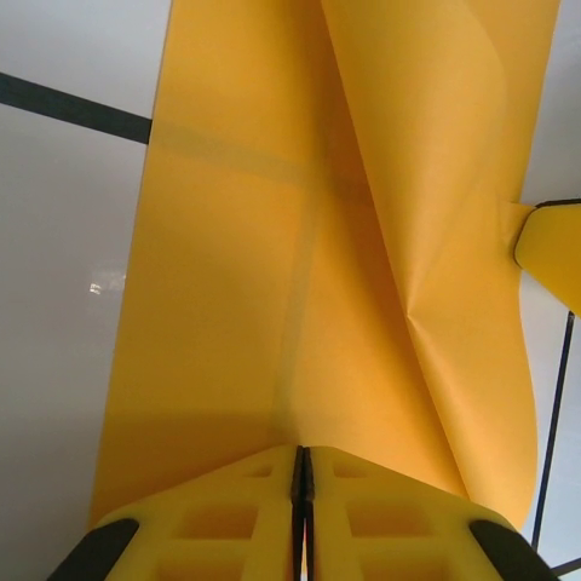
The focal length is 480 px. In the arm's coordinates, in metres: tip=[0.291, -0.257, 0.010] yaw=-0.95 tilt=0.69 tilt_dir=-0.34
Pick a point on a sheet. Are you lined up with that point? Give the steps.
Sheet: pixel (263, 303)
Spot straight below the gripper: (297, 463)
Gap right in the picture ≈ -0.008 m
Gap up in the picture ≈ 0.033 m
Picture right, in the arm's axes = (cos(yaw), sin(yaw)) = (cos(-0.95), sin(-0.95)) = (0.582, -0.813)
Picture up, in the arm's axes = (-sin(yaw), cos(yaw)) = (0.813, 0.582)
Move = gap right × picture right + gap up × picture up = -0.008 × (0.582, -0.813) + 0.033 × (0.813, 0.582) = (0.022, 0.026) m
Goal = tip + move = (0.291, -0.257) + (0.022, 0.026) = (0.313, -0.231) m
Distance to move = √(0.022² + 0.026²) = 0.034 m
Lined up (within 0.02 m)? 0.034 ≥ 0.02, so no
